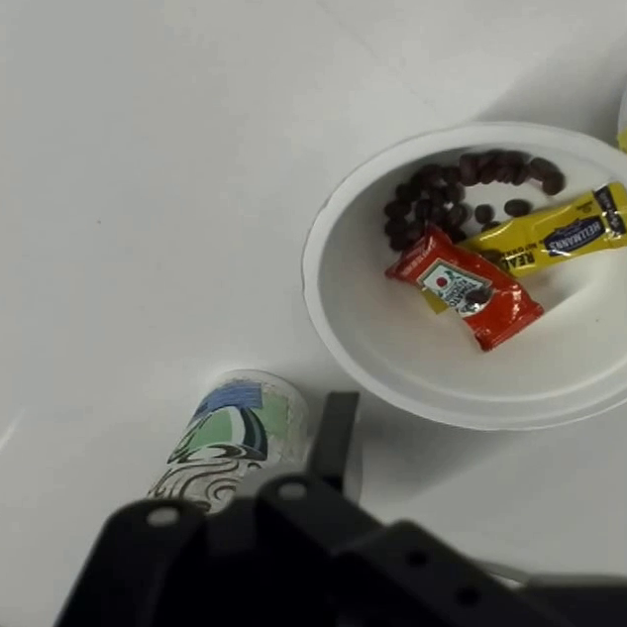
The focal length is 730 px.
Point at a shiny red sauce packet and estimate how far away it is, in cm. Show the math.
Position in the image: (473, 287)
Edges: (412, 247), (520, 331)
Apparent size = √((520 - 412)² + (331 - 247)²) = 137 px
True size ≈ 6.4 cm
Distance from the camera = focal length × true size / apparent size = 730 × 6.4 / 137 = 34.1 cm
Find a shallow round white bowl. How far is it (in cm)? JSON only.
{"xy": [607, 342], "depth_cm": 32.1}
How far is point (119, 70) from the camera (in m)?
0.288
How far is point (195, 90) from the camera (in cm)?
29.1
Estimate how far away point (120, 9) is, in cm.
27.1
